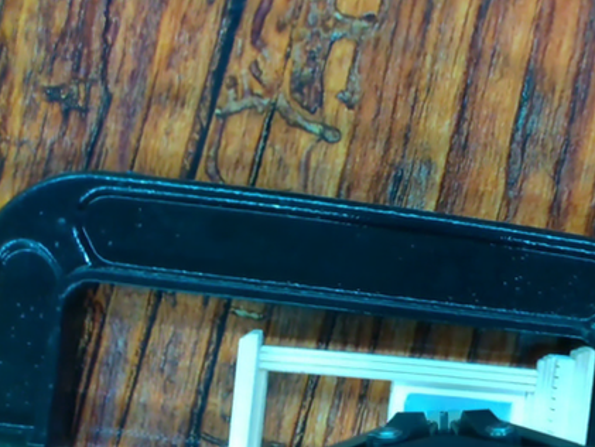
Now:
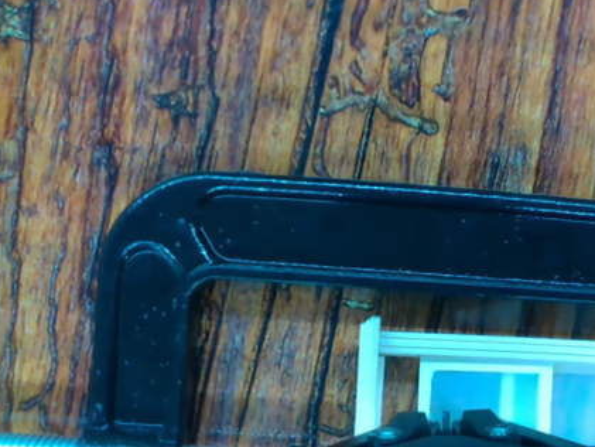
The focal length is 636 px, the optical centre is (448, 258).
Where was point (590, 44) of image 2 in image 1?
[503, 59]
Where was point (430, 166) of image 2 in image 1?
[330, 175]
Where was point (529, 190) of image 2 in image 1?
[431, 206]
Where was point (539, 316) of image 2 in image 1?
[435, 335]
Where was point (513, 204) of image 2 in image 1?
[409, 221]
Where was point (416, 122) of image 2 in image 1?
[317, 129]
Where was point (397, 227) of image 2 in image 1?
[288, 238]
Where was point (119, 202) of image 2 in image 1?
[3, 196]
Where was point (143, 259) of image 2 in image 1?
[22, 257]
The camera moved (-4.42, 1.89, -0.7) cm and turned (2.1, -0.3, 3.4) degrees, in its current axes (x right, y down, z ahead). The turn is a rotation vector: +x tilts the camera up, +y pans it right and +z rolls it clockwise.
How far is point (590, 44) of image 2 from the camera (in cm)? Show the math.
Match in image 1: (503, 59)
Lens distortion: small
Without the rotation = (503, 59) rotated by (-2.1, 0.3, -3.4) degrees = (495, 81)
Disparity in x = 495 - 590 = -95 px
Pixels from centre = 495 - 448 = 47 px
Depth = (focal length × move right - pixels from centre × move ahead) / disparity = (636 × (-4.42) - 47 × (-0.7)) / (-95) = (-2811.12 - (-32.9)) / (-95) = -2778.22 / (-95) = 29.2 cm
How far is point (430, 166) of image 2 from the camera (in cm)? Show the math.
Match in image 1: (330, 175)
Lens distortion: small
Without the rotation = (330, 175) rotated by (-2.1, 0.3, -3.4) degrees = (330, 206)
Disparity in x = 330 - 430 = -100 px
Pixels from centre = 330 - 448 = -118 px
Depth = (focal length × move right - pixels from centre × move ahead) / disparity = (636 × (-4.42) - (-118) × (-0.7)) / (-100) = (-2811.12 - 82.6) / (-100) = -2893.72 / (-100) = 28.9 cm
